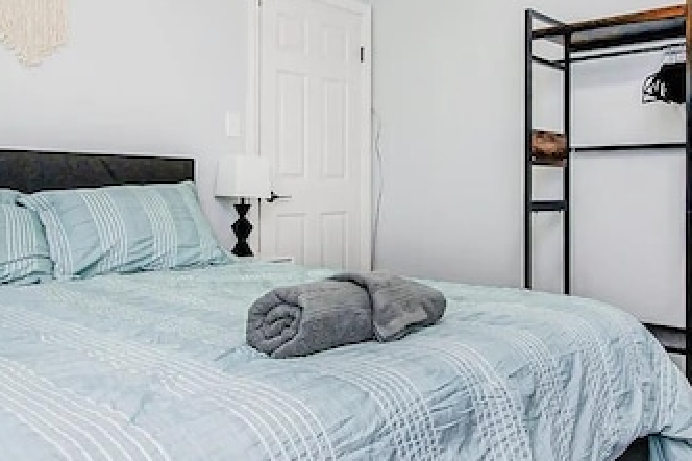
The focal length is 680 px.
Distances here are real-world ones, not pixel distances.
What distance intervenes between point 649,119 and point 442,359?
2.34 meters

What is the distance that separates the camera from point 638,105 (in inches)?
122

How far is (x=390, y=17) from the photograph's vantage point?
415 centimetres

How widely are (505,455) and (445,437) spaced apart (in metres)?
0.17

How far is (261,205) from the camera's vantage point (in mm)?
3699

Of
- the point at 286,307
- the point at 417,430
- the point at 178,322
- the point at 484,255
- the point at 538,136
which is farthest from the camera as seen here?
the point at 484,255

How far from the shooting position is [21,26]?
282 centimetres

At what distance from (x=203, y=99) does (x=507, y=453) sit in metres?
2.69

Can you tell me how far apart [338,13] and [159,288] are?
253cm

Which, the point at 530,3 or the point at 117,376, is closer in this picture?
the point at 117,376

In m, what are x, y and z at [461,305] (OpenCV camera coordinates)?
(0.29, 0.19, 1.70)

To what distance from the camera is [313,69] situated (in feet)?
13.0

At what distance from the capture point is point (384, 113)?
166 inches

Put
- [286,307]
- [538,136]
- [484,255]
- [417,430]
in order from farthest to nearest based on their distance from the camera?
1. [484,255]
2. [538,136]
3. [286,307]
4. [417,430]

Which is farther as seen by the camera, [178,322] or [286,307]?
[178,322]

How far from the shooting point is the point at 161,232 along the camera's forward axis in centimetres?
265

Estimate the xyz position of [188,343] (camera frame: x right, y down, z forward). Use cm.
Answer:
(-30, 21, 134)

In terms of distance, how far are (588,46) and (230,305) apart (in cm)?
232

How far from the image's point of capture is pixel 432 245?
3998 mm

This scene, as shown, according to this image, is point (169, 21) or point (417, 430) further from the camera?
point (169, 21)

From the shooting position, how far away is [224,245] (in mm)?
3556

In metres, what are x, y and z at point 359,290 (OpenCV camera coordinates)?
(0.03, 0.12, 1.37)

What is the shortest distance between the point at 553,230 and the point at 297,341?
2.53 meters
